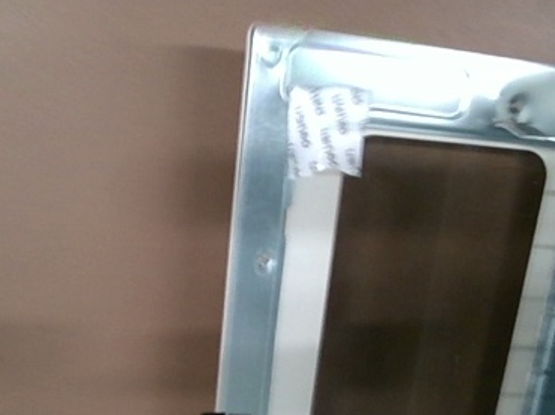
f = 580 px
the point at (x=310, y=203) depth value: 0.221 m.
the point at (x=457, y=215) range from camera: 0.277 m.
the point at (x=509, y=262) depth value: 0.286 m.
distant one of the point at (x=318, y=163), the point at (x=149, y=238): The point at (x=149, y=238).
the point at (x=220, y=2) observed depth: 0.243 m.
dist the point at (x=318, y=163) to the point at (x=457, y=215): 0.094 m.
